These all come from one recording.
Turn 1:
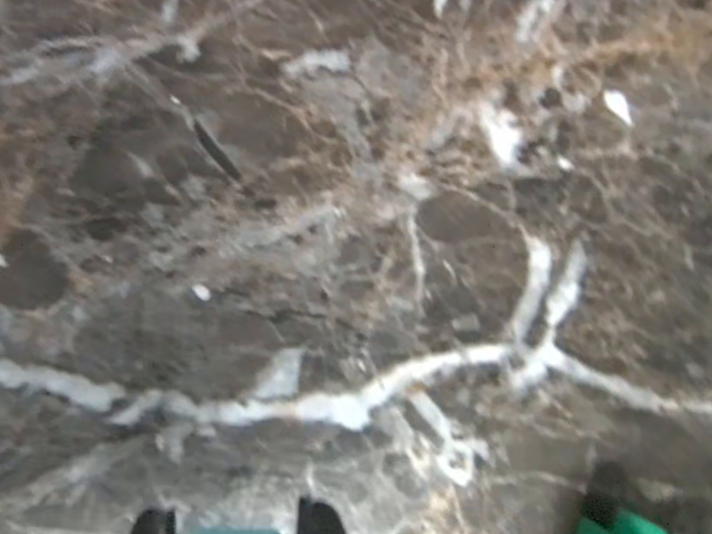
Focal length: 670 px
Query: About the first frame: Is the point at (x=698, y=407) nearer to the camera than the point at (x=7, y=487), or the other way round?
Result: Of the point at (x=7, y=487) and the point at (x=698, y=407), the shallower in depth is the point at (x=7, y=487).
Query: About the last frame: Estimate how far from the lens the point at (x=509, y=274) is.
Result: Looking through the camera, the point at (x=509, y=274) is about 6.7 in away.
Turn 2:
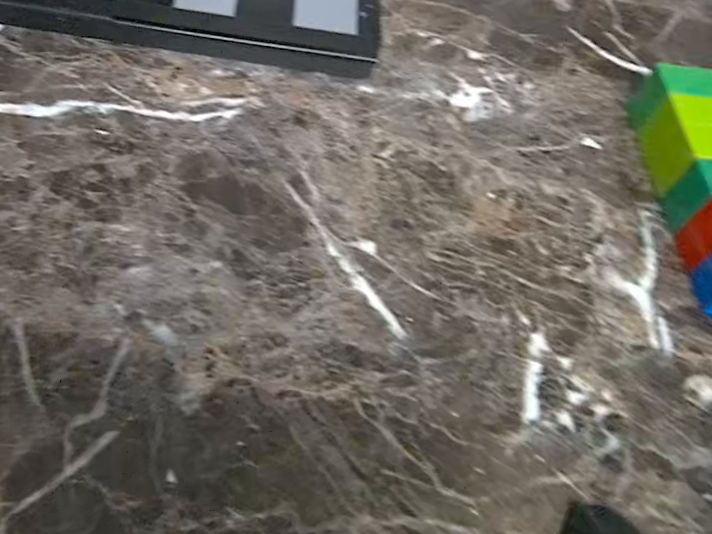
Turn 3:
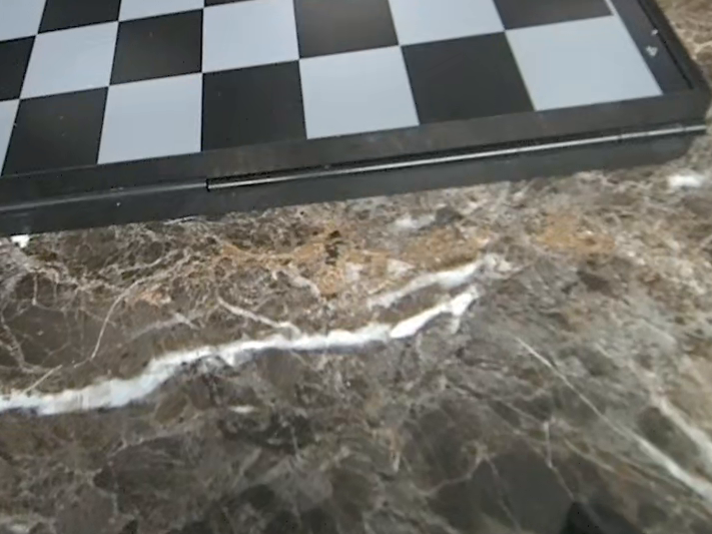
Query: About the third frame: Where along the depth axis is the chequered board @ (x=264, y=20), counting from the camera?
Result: The chequered board @ (x=264, y=20) appears at a camera distance of 8.6 in.
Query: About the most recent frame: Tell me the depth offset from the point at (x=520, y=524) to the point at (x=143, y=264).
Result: The range offset of the point at (x=143, y=264) beyond the point at (x=520, y=524) is 1.4 in.
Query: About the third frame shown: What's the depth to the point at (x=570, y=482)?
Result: The photo places the point at (x=570, y=482) at a depth of 7.0 in.
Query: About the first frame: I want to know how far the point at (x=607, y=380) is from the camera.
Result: The camera sees the point at (x=607, y=380) at a depth of 6.9 in.
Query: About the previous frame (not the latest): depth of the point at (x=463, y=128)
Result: The z-distance from the camera to the point at (x=463, y=128) is 14.4 in.
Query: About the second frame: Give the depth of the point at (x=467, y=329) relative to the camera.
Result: The photo places the point at (x=467, y=329) at a depth of 12.1 in.
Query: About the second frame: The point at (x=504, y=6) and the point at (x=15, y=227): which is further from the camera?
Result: Of the pair the point at (x=504, y=6) and the point at (x=15, y=227), the one farther out is the point at (x=504, y=6).
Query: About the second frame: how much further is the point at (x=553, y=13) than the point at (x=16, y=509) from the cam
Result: The extra depth of the point at (x=553, y=13) over the point at (x=16, y=509) is 7.9 in.
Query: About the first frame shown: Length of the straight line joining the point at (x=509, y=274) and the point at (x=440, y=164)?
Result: Measured in 3D, the distance from the point at (x=509, y=274) to the point at (x=440, y=164) is 1.1 in.
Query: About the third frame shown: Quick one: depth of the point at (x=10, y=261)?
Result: The photo places the point at (x=10, y=261) at a depth of 8.2 in.
